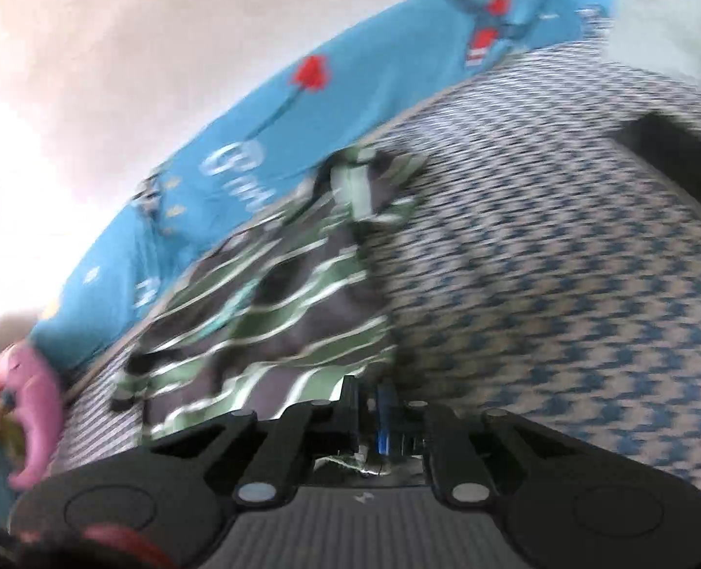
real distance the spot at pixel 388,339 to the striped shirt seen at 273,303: 15.1 centimetres
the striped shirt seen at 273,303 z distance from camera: 36.6 centimetres
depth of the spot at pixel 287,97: 47.4 centimetres
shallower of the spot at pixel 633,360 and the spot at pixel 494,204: The spot at pixel 633,360
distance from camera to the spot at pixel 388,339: 26.0 centimetres
